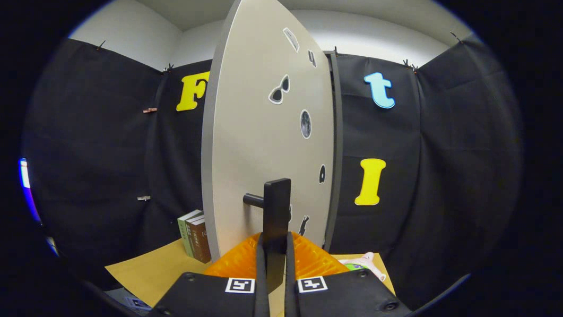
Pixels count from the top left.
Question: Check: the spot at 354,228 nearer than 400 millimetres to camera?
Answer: no

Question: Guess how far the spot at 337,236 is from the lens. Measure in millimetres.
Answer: Approximately 851 millimetres.

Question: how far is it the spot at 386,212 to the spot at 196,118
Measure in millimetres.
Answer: About 1262 millimetres, straight-line.

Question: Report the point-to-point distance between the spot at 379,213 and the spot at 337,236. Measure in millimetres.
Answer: I get 273 millimetres.

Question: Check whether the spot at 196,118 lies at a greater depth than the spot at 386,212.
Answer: yes

